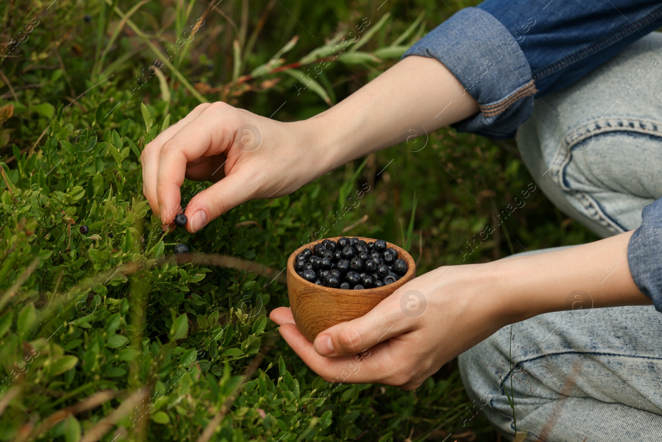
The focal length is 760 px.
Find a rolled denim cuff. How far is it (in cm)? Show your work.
Location: (483, 69)
Opposite edges: (450, 18), (518, 125)
Size in the image = sqrt((518 - 450)^2 + (125 - 18)^2) = 127 px
Physical size ≈ 13.1 cm
Depth = focal length * physical size / size in the image = 760 * 13.1 / 127 = 78.4 cm
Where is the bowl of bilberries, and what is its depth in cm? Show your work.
Location: (343, 280)
Opposite edges: (290, 301), (408, 254)
Size in the image = sqrt((408 - 290)^2 + (301 - 254)^2) = 127 px
Physical size ≈ 10.6 cm
Depth = focal length * physical size / size in the image = 760 * 10.6 / 127 = 63.4 cm
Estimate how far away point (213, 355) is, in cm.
60.2
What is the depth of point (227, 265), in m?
0.69
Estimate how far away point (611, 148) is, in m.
0.78
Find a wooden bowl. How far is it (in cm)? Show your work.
Location: (335, 300)
Opposite edges: (291, 308), (414, 274)
Size in the image = sqrt((414 - 291)^2 + (308 - 274)^2) = 128 px
Physical size ≈ 10.4 cm
Depth = focal length * physical size / size in the image = 760 * 10.4 / 128 = 61.8 cm
